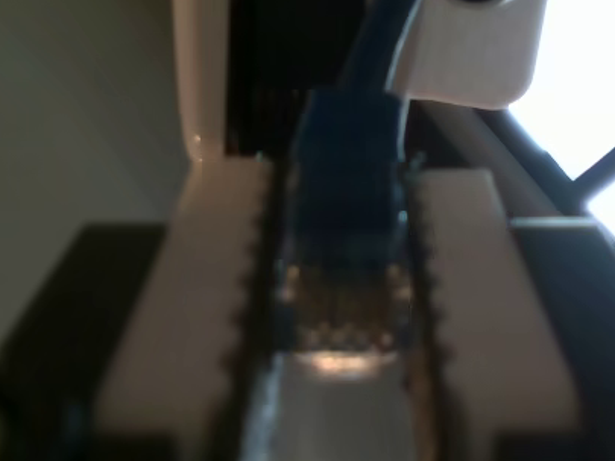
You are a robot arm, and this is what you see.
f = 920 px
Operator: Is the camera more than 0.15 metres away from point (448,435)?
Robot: No.
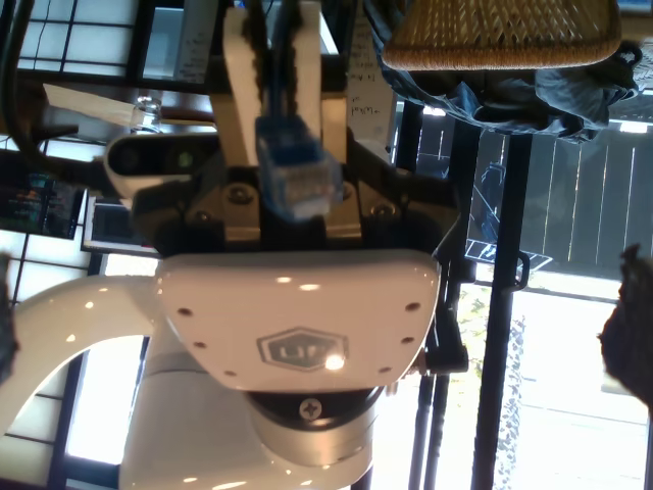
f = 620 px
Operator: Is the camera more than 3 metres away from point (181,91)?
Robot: No.
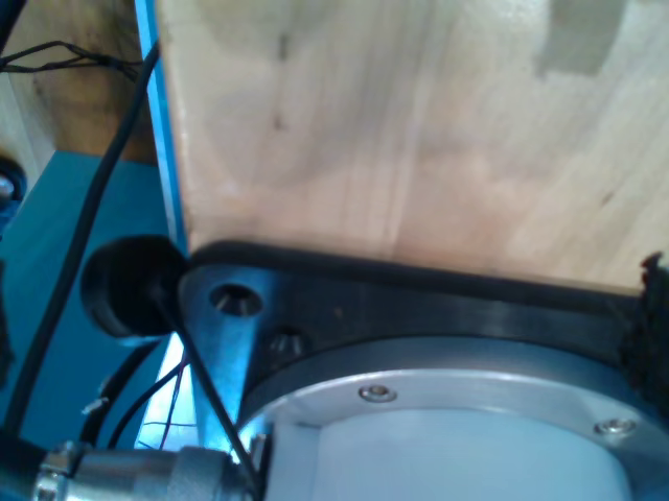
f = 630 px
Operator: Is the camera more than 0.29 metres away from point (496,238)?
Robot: No.
